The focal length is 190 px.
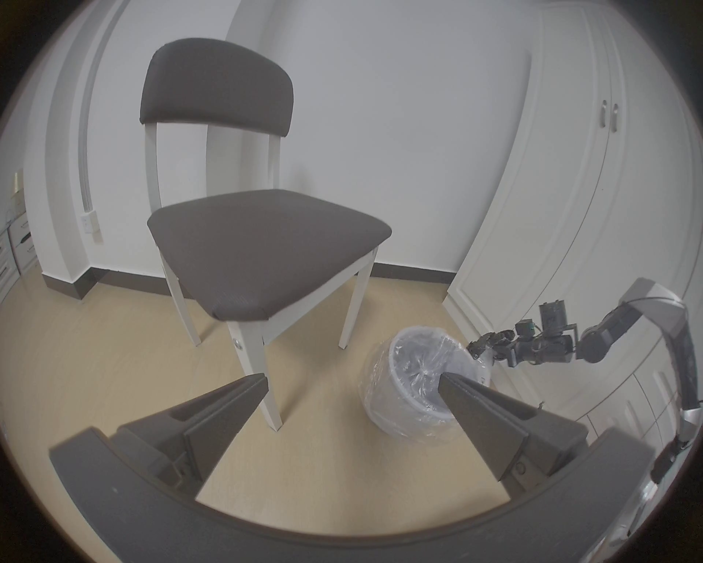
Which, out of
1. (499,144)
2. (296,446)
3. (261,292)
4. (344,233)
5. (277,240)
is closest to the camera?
(261,292)

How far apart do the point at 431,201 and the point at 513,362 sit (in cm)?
78.8

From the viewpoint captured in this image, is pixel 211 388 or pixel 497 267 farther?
pixel 497 267

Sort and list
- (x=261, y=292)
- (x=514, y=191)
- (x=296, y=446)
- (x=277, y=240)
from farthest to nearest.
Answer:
(x=514, y=191) → (x=296, y=446) → (x=277, y=240) → (x=261, y=292)

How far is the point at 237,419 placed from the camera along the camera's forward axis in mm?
63

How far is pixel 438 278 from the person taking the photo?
3.855 feet

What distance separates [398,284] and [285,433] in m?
0.90

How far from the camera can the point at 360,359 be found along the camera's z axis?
616 millimetres

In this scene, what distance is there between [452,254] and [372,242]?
0.97m

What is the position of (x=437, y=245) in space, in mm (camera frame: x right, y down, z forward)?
(489, -213, 1018)

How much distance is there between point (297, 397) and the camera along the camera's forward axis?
18.25 inches

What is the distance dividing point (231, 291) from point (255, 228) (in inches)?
5.24

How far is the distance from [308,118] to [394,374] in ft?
2.84

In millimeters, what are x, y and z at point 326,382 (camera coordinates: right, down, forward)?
(-76, 298, 520)

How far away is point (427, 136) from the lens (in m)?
0.66

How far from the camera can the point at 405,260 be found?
1051mm

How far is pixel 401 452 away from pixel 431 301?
2.524 feet

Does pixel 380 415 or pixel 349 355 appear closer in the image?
pixel 380 415

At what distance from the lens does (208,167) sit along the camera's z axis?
0.41m

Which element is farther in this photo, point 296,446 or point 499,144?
point 499,144

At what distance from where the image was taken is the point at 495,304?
65.2 cm

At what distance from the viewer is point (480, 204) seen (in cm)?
89.3

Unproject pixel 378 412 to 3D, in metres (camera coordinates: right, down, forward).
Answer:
(0.051, 0.246, 0.315)
